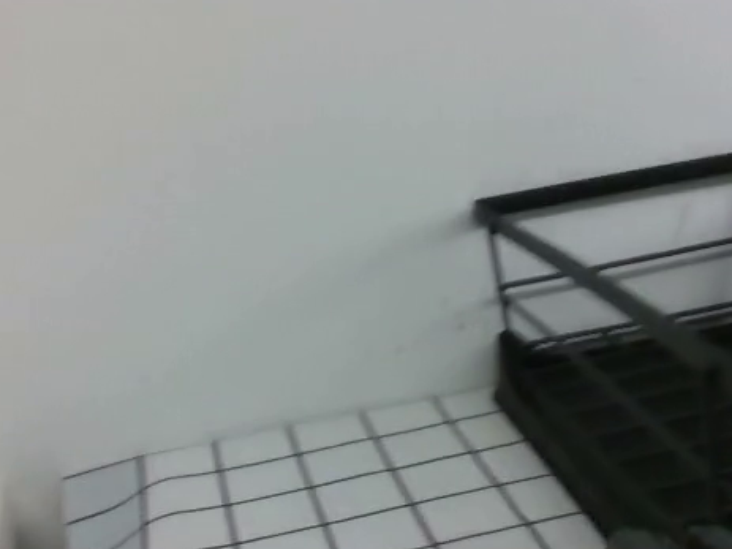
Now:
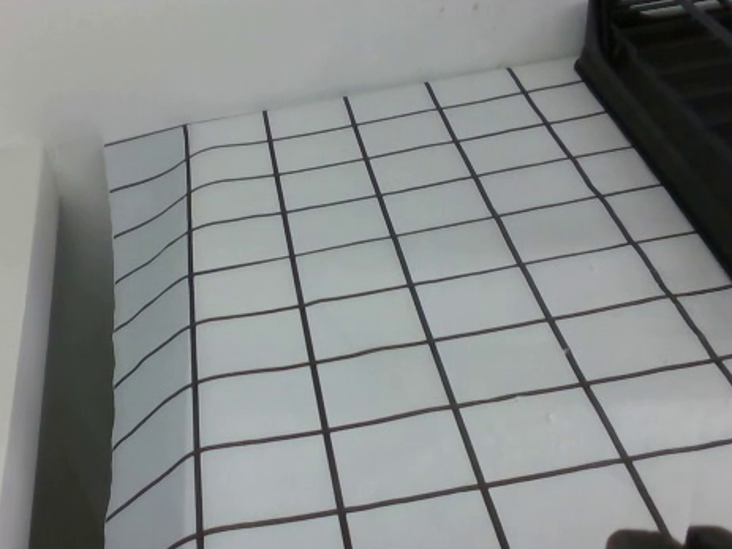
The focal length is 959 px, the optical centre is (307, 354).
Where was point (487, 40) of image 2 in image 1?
[415, 375]
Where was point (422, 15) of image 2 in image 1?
[356, 356]
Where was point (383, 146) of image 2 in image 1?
[327, 474]
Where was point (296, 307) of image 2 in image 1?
out of view
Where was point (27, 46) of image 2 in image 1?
out of view
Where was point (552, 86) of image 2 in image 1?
[475, 415]
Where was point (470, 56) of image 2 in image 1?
[400, 389]
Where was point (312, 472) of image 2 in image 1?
out of view
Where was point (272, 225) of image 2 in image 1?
out of view
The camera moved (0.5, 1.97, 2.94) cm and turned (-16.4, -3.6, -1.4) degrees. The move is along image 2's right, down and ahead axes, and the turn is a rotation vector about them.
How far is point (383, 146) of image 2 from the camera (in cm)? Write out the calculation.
In image 1: (327, 474)
Lens distortion: small
Without the rotation = (327, 474) rotated by (16.4, 3.6, 1.4) degrees = (389, 199)
Parallax in y = 199 - 146 = 53 px
Pixels from centre = 199 - 354 = -155 px
Depth = (focal length * move down - pixels from centre * move ahead) / parallax = (959 * 1.97 - (-155) * 2.94) / 53 = (1889.23 - (-455.7)) / 53 = 2344.93 / 53 = 44.2 cm
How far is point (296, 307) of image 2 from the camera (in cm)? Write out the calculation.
In image 1: out of view, so can't triangulate
Depth by eye ~ 35.2 cm
